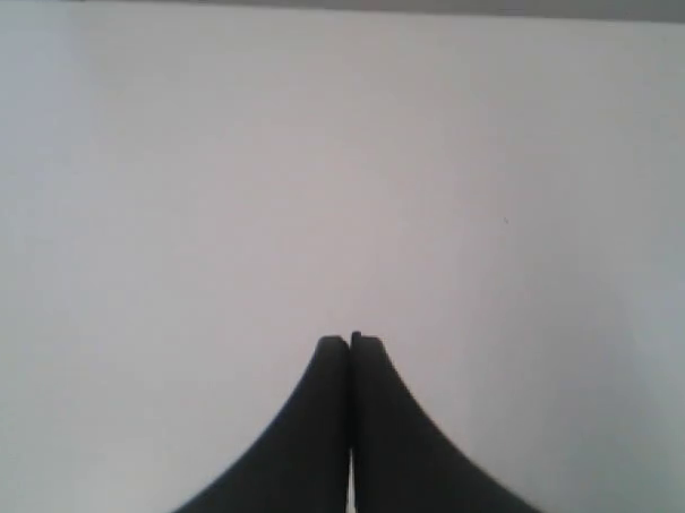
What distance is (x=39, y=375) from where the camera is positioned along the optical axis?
1.085ft

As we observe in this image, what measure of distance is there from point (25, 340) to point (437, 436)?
13.25 inches

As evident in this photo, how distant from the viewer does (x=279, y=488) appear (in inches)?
2.65

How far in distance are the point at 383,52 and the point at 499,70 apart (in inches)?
4.77

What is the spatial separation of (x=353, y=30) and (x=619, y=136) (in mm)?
296

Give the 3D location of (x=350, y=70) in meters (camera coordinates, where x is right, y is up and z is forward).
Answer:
(0.008, 0.188, 0.557)

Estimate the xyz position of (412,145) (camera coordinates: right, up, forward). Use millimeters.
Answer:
(61, 97, 484)

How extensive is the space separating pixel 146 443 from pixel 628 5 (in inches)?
27.89

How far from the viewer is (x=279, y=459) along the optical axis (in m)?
0.074

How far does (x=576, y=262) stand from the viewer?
0.404 metres

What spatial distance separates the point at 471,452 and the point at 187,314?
19.1 centimetres

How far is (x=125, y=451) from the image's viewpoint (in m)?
0.306

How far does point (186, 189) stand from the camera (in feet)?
1.434

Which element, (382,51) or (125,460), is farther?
(382,51)

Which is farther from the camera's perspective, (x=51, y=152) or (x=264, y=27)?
(x=264, y=27)

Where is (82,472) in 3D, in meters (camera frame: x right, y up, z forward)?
(-0.135, -0.112, 0.298)

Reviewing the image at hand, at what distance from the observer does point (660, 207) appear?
17.36 inches

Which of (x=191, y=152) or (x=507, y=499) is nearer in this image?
(x=507, y=499)

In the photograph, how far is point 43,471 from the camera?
29.7cm

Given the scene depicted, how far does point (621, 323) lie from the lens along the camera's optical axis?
0.372 meters

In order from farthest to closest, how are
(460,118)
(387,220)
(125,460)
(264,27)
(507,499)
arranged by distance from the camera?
(264,27)
(460,118)
(387,220)
(125,460)
(507,499)

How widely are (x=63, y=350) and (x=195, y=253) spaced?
10.2 centimetres

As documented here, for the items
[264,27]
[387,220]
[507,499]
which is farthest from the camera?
[264,27]
